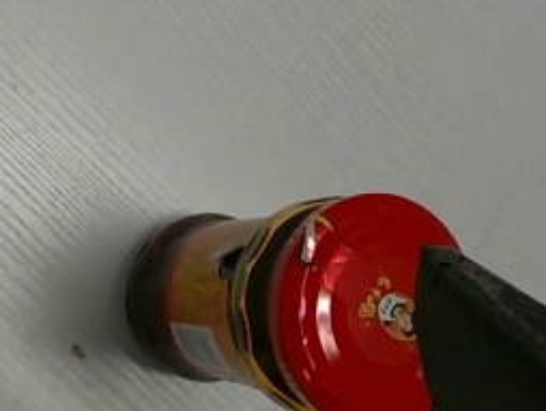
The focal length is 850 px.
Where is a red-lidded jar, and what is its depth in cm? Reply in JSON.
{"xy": [289, 304], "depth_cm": 22.0}
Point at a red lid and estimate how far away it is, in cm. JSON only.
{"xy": [349, 265], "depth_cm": 22.6}
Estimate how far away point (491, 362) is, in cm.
10.8
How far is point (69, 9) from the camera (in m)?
0.34
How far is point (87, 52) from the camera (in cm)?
34.5
